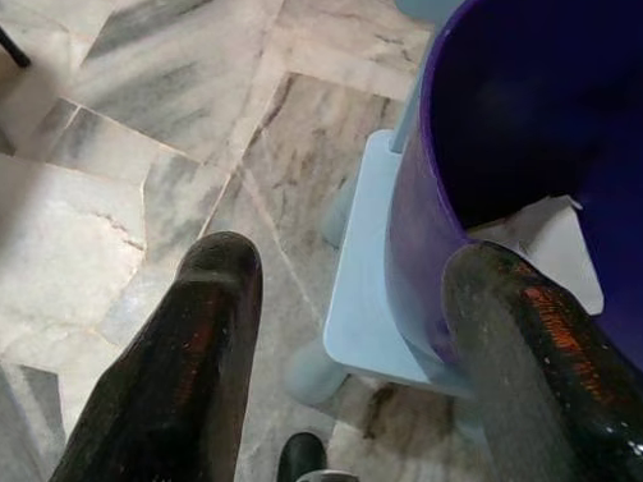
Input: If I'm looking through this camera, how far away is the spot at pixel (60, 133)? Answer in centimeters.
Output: 88.0 cm.
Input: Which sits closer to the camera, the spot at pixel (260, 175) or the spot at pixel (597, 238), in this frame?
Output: The spot at pixel (597, 238).
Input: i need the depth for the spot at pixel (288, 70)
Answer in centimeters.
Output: 96.6 cm.
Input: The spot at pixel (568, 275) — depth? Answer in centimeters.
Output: 50.3 cm.
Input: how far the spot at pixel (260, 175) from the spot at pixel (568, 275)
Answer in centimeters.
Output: 52.9 cm.
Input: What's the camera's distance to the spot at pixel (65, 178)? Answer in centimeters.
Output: 85.2 cm.
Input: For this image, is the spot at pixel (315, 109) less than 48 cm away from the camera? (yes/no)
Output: No.
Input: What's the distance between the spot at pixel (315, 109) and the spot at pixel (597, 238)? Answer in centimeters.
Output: 57.5 cm.
